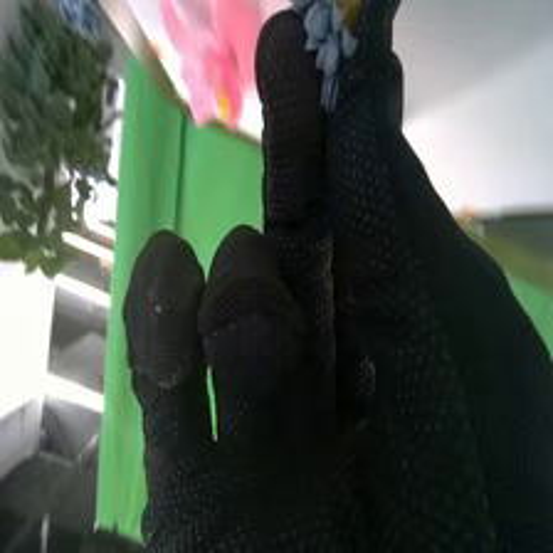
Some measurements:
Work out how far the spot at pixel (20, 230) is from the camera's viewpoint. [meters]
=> approx. 2.25 m
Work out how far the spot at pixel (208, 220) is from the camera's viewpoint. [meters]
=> approx. 1.20 m
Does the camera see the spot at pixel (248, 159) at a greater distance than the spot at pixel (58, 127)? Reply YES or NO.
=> NO
